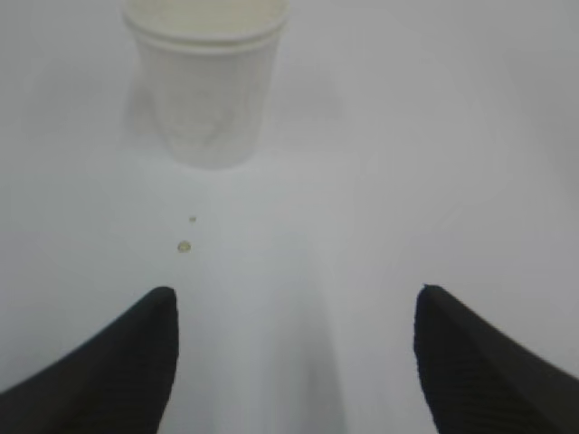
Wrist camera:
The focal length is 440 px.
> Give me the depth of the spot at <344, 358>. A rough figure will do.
7 inches
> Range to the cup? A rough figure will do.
8 inches
